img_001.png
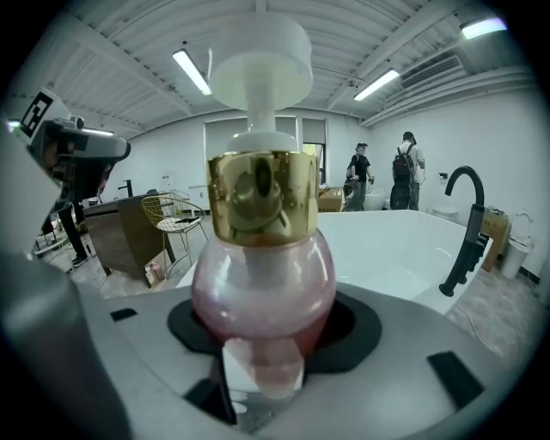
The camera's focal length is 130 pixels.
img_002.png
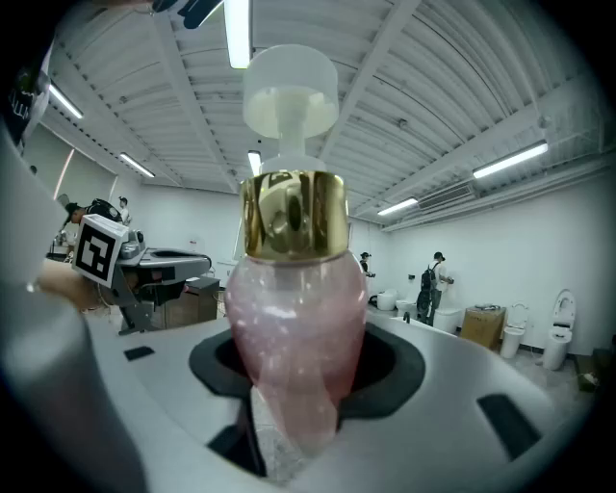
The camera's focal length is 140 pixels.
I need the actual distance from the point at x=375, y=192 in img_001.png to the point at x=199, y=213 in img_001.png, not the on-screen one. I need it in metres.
They're about 4.50 m apart.
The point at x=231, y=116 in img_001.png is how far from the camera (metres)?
Close to 2.80 m.
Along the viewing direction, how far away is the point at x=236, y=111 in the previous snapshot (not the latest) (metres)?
The point at x=236, y=111 in the previous snapshot (not the latest) sits about 2.76 m away.
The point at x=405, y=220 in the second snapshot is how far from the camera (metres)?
It's 3.56 m away.
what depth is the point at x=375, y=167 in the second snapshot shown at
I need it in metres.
2.21 m or so.
